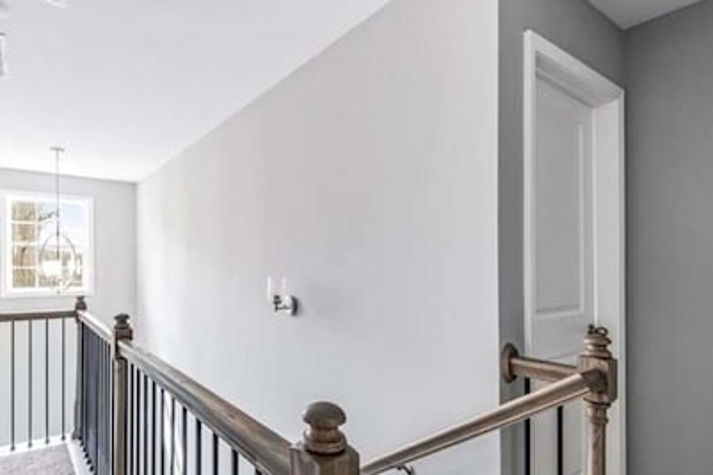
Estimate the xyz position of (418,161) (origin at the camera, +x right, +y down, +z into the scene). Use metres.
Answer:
(0.23, -0.30, 2.00)

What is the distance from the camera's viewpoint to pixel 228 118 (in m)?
3.52

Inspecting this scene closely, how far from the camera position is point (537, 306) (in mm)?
2007

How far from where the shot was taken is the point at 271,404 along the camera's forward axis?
2807mm

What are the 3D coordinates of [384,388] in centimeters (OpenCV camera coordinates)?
(11, 67, 206)

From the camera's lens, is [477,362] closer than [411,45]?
Yes

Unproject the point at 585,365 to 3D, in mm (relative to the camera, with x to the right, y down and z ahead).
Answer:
(636, 371, 1432)

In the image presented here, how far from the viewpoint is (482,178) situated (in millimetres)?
1760

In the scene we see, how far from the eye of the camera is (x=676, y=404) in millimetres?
2323

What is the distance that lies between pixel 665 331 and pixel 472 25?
1.63m

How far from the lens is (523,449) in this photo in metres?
1.74

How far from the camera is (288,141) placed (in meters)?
2.81

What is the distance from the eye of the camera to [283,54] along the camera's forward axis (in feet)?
8.58

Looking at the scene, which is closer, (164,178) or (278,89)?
(278,89)

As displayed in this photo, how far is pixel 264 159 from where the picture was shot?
10.0 ft

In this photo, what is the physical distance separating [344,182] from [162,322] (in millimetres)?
3332

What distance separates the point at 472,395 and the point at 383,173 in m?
0.99

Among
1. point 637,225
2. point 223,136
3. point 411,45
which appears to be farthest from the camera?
point 223,136

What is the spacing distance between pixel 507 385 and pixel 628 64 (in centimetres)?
175

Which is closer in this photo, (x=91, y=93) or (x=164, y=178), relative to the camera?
(x=91, y=93)

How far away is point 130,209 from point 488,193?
208 inches

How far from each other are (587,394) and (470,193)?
29.7 inches

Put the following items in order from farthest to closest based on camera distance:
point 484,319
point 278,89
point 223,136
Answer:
1. point 223,136
2. point 278,89
3. point 484,319
